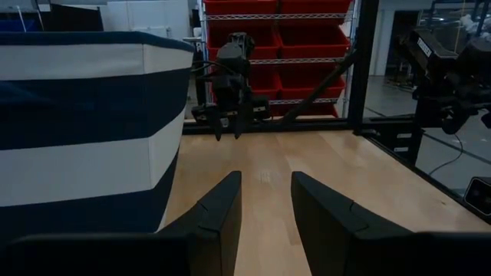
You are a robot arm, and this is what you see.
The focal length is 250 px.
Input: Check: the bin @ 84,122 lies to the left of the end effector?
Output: Yes
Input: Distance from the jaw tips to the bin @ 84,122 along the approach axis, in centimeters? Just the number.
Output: 13.2
